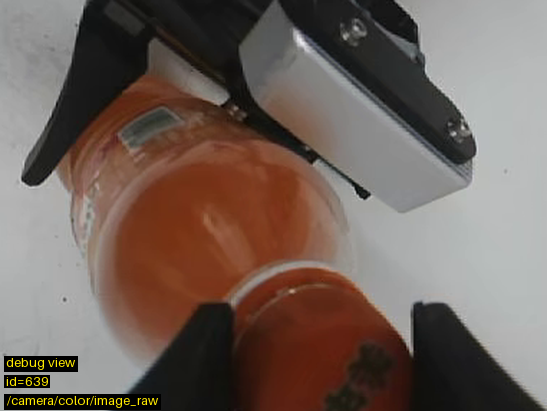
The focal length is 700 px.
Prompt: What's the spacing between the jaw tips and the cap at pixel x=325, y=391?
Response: 1.5 cm

